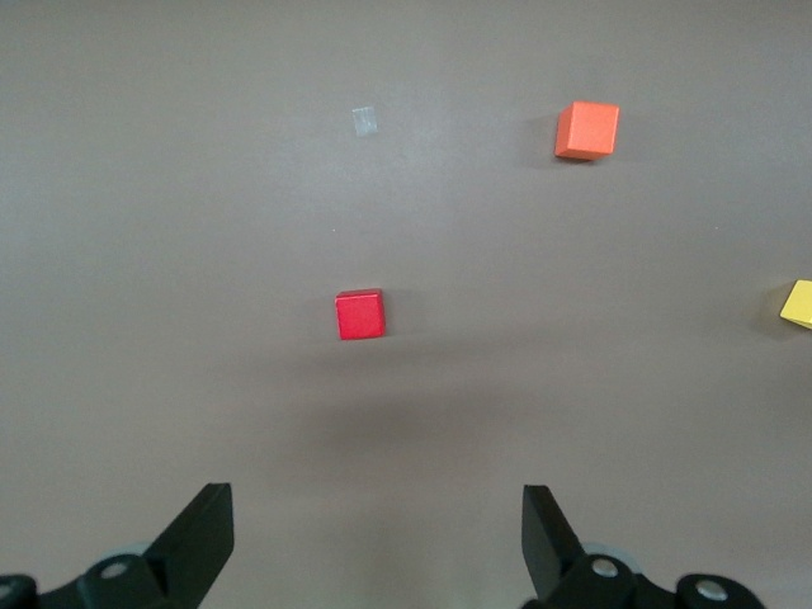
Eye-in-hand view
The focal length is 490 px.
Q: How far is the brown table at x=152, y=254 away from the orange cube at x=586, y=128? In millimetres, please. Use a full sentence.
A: The brown table at x=152, y=254 and the orange cube at x=586, y=128 sit about 509 millimetres from each other.
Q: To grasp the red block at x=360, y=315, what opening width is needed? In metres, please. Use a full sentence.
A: The red block at x=360, y=315 is roughly 0.053 metres across.
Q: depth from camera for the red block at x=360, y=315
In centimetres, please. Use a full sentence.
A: The z-distance from the camera to the red block at x=360, y=315 is 54.3 centimetres.
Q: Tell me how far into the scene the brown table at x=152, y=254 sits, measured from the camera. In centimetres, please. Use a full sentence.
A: From where the picture was taken, the brown table at x=152, y=254 is about 57.5 centimetres away.
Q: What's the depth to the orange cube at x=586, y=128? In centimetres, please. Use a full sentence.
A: The estimated depth of the orange cube at x=586, y=128 from the camera is 51.7 centimetres.
